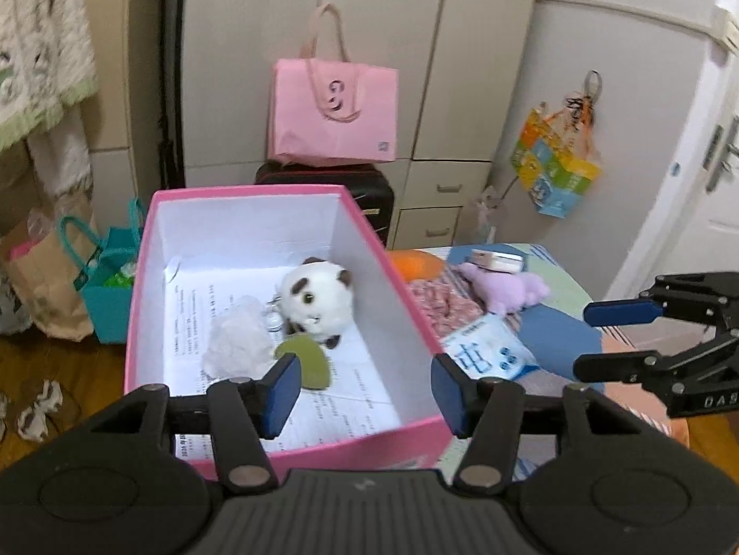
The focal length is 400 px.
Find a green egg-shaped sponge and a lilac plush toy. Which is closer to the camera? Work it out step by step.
Green egg-shaped sponge: at (311, 357), depth ≈ 33.7 cm
Lilac plush toy: at (505, 293), depth ≈ 45.4 cm
Comparison: 33.7 < 45.4
Answer: green egg-shaped sponge
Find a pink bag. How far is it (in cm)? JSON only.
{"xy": [332, 113], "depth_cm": 92.8}
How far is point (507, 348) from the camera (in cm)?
34.9
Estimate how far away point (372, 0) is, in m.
0.869
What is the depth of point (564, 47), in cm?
96.0
